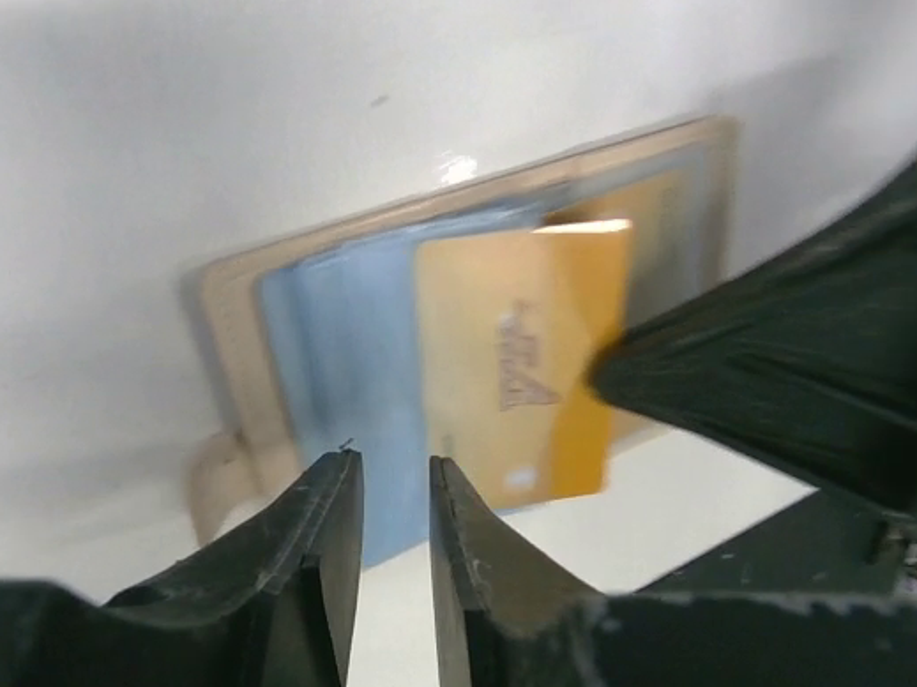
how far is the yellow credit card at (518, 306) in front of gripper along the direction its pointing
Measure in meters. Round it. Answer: 0.05 m more.
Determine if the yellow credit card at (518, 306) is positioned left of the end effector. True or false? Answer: false
